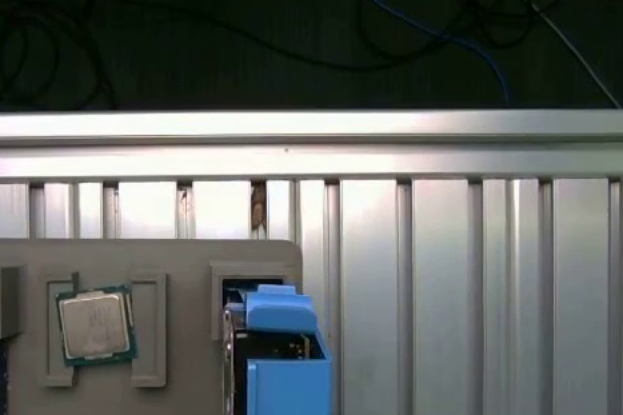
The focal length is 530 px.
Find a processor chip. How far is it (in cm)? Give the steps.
Location: (98, 335)
Edges: (92, 290), (100, 362)
Apparent size = √((100 - 92)² + (362 - 290)²) = 72 px
Physical size ≈ 3.6 cm
Depth = focal length × physical size / apparent size = 530 × 3.6 / 72 = 26.5 cm
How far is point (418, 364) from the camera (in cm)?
29.0
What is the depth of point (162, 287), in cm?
26.7
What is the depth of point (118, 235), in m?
0.285
